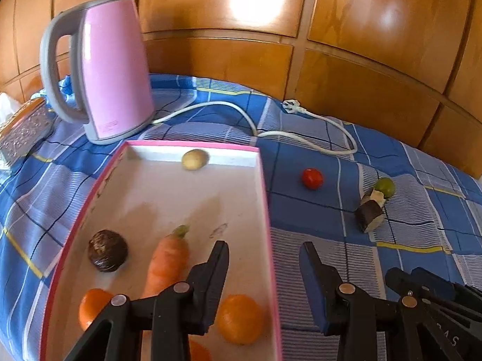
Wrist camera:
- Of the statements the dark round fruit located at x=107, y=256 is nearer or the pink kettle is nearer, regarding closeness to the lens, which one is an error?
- The pink kettle is nearer
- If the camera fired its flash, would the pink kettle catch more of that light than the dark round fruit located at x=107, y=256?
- No
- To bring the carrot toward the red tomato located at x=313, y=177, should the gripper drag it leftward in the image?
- No
